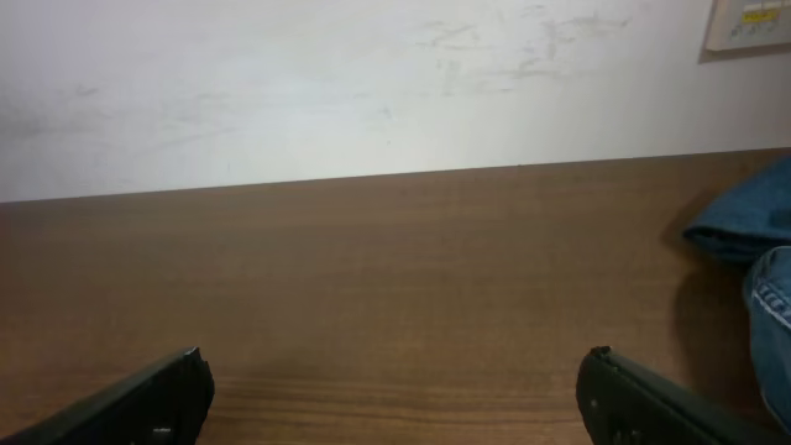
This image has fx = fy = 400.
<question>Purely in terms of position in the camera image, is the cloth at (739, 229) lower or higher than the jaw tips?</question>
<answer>Higher</answer>
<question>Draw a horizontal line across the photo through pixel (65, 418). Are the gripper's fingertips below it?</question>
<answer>No</answer>
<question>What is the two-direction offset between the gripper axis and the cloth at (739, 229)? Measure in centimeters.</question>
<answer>Right by 29.0 cm, down by 7.4 cm</answer>
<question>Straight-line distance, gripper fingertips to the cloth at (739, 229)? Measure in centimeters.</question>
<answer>About 37.8 cm</answer>
